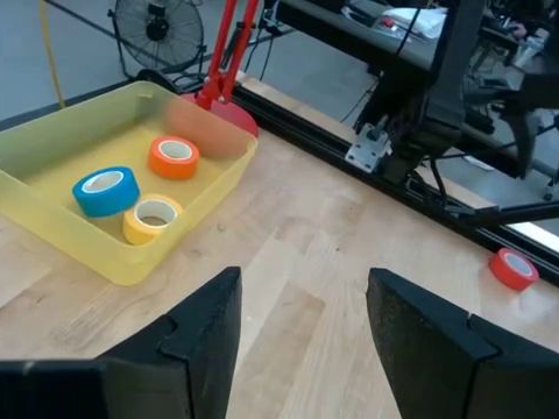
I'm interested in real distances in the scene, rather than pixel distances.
Kindly provide the distance between the spot at x=135, y=339 and the spot at x=65, y=28.
around 130 in

Not the pixel distance, the real one: how far is the spot at x=465, y=66 from the spot at x=93, y=222?
around 21 in

What's the distance from my viewpoint to the spot at x=65, y=28?
around 105 in

closest to cam between the spot at x=245, y=84 and the spot at x=93, y=222?
the spot at x=93, y=222

